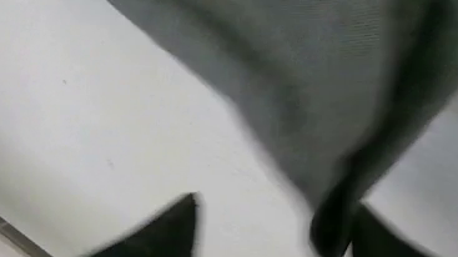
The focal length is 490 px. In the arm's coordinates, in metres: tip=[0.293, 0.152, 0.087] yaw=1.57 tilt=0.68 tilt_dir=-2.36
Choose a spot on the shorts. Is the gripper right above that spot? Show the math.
Shorts: at (380, 132)
Going straight down, the gripper lands at: (358, 132)
Error right in the image ≈ 0.011 m
Error up in the image ≈ 0.003 m
Image right, in the arm's axes = (cos(yaw), sin(yaw)) = (cos(1.57), sin(1.57)) = (0.001, 1.000)
Image up, in the arm's axes = (-sin(yaw), cos(yaw)) = (-1.000, 0.001)
Move = error right × image right + error up × image up = 0.011 × (0.001, 1.000) + 0.003 × (-1.000, 0.001) = (-0.003, 0.011) m
Goal = tip + move = (0.293, 0.152) + (-0.003, 0.011) = (0.290, 0.163) m
Distance to move = √((-0.003)² + 0.011²) = 0.011 m
Lined up (within 0.02 m)? 0.011 < 0.02, so yes
